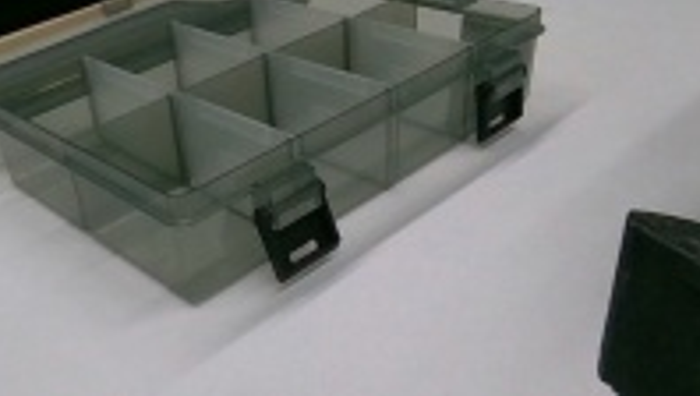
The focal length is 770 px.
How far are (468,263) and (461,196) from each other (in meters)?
0.043

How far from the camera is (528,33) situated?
1.075ft

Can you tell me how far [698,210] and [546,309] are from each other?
0.268 feet

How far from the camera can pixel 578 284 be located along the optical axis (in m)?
0.249

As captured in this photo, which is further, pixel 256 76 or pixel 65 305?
pixel 256 76

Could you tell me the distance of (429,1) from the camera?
366mm

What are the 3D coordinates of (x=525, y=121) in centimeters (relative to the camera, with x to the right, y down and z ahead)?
(7.3, -3.2, 34.9)

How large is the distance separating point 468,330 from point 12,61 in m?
0.317

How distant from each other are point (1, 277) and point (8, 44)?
0.787 feet

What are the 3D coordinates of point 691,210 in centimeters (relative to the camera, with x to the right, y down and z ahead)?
(11.6, 0.5, 28.5)

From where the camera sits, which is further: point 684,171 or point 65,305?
point 684,171

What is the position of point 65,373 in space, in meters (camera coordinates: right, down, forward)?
(-0.083, 0.051, 0.213)

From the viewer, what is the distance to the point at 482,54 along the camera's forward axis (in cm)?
31.0

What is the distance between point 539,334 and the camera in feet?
0.752

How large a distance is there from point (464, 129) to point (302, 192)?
105 millimetres

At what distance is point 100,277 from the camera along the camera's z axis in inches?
10.00

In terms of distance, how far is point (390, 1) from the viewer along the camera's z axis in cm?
37.4

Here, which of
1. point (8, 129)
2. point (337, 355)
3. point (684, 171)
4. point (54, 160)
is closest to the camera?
point (337, 355)

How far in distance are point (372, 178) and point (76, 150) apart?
0.108 m

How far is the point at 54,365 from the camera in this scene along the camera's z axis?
21.6 centimetres

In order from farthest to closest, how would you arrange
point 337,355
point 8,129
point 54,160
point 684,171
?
point 684,171 > point 8,129 > point 54,160 > point 337,355

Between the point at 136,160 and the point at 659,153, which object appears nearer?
the point at 136,160

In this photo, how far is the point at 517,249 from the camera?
0.265 m
